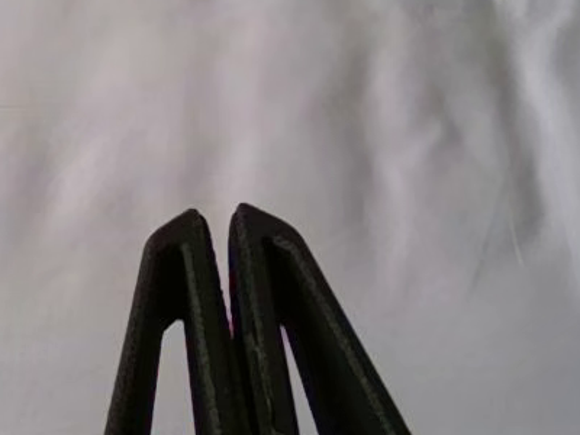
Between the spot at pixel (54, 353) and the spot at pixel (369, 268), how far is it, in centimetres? 11.4 centimetres
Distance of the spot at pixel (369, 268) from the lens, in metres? 0.338 metres, roughly.
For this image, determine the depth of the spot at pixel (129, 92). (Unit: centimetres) 37.9 centimetres.
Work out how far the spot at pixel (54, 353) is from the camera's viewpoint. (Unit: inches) Somewhere near 11.5 inches.
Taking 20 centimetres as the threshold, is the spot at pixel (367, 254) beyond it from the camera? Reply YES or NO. YES
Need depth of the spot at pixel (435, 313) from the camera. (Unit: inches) Somewhere near 13.0 inches.
